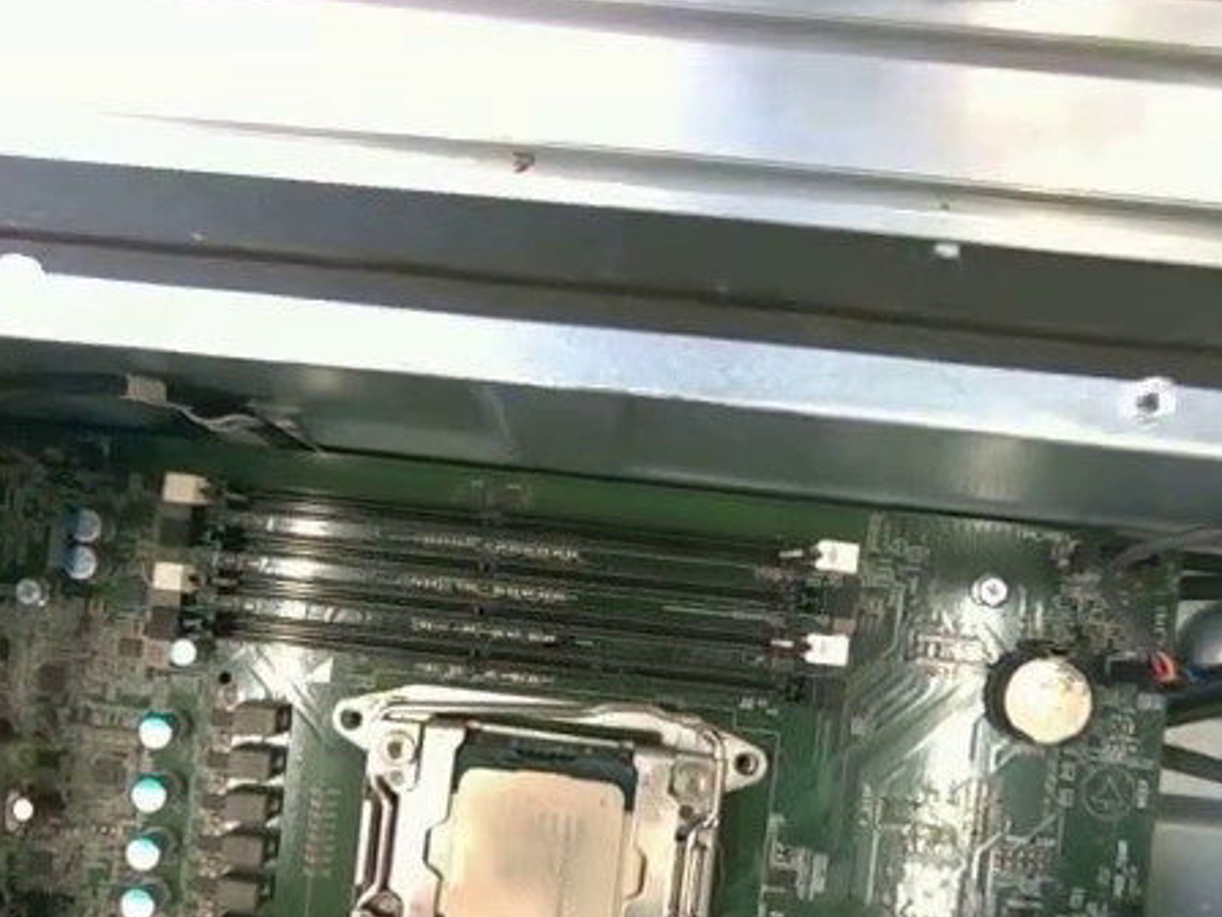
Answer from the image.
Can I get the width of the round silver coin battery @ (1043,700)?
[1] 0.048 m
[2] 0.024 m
[2]
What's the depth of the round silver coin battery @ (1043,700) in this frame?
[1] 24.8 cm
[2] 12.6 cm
[1]
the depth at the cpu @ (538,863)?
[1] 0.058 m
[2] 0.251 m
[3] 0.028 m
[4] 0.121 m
[2]
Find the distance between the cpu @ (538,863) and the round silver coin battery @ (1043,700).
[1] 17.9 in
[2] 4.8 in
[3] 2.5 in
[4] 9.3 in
[2]
